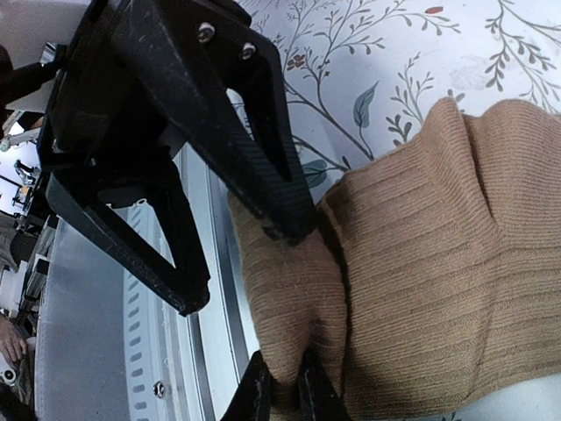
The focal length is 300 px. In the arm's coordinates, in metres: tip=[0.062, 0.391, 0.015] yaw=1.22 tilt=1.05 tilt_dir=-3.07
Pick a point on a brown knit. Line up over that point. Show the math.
Brown knit: at (447, 225)
Where the gripper would land: (305, 360)
Gap right in the picture ≈ 0.060 m
Gap up in the picture ≈ 0.034 m
Picture right, in the arm's axes = (cos(yaw), sin(yaw)) = (cos(1.22), sin(1.22)) = (0.344, 0.939)
Picture up, in the arm's axes = (-sin(yaw), cos(yaw)) = (-0.939, 0.344)
Move = gap right × picture right + gap up × picture up = 0.060 × (0.344, 0.939) + 0.034 × (-0.939, 0.344) = (-0.011, 0.068) m
Target = tip + move = (0.062, 0.391) + (-0.011, 0.068) = (0.051, 0.459) m
Distance to move = √((-0.011)² + 0.068²) = 0.069 m
Lined up before the move (within 0.02 m)? 0.069 ≥ 0.02, so no
